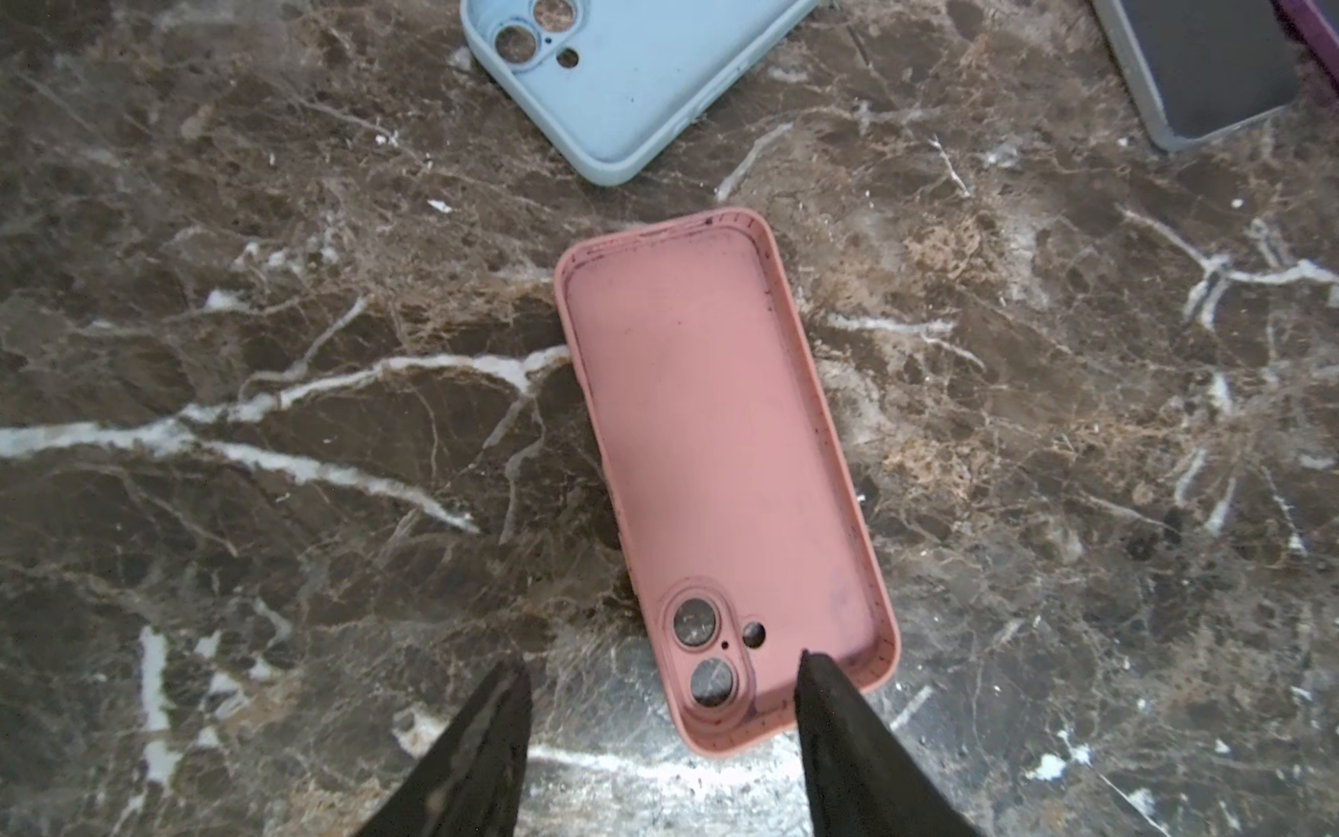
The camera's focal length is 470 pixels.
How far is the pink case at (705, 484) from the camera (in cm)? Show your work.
Actual span ≈ 7.6 cm
Endpoints: (614, 511), (840, 445)
Span in the image = √((840 − 614)² + (511 − 445)²) = 235 px
Distance from the camera = focal length × actual span / span in the image = 470 × 7.6 / 235 = 15.2 cm
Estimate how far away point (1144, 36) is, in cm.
18.6
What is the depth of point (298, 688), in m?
0.134
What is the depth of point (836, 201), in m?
0.171
